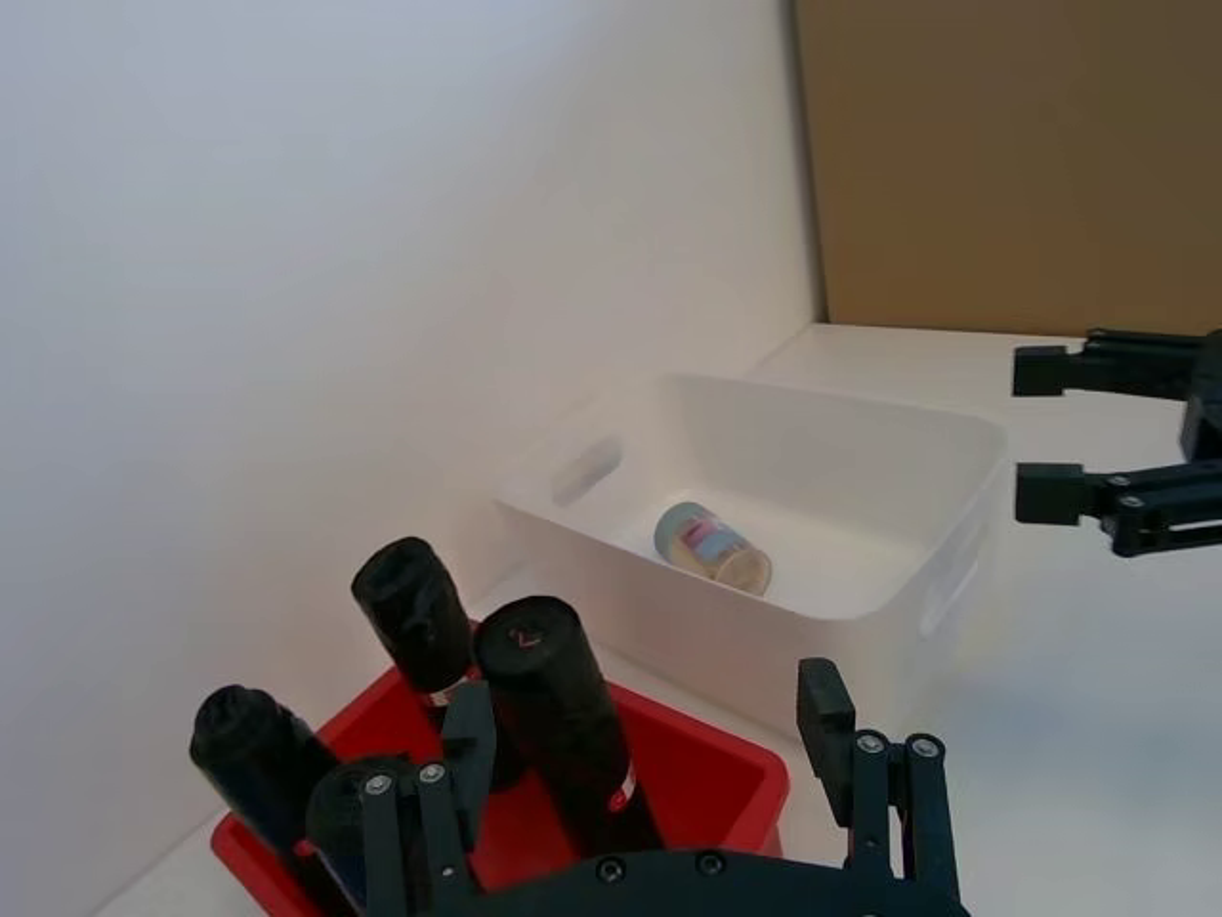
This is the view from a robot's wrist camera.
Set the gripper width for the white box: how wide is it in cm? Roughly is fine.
29 cm
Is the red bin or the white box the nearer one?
the red bin
